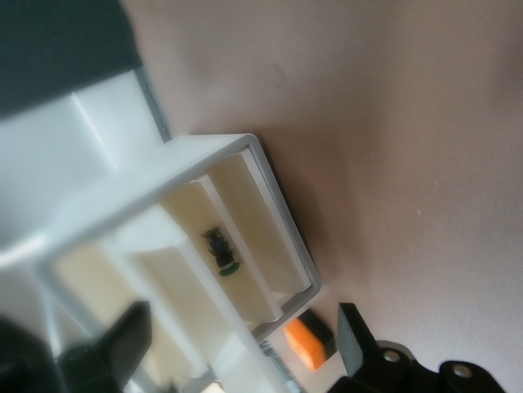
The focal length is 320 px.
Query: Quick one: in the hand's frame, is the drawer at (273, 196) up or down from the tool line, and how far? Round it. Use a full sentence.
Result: In the wrist view, the vertical jog that puts the tool tip in line with the drawer at (273, 196) is 4 cm up.
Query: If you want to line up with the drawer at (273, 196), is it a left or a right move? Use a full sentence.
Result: The side of the gripper that the drawer at (273, 196) is on is the right.
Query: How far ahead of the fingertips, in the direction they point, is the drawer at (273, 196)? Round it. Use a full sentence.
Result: The along-axis distance from the fingertips to the drawer at (273, 196) works out to 28 cm.
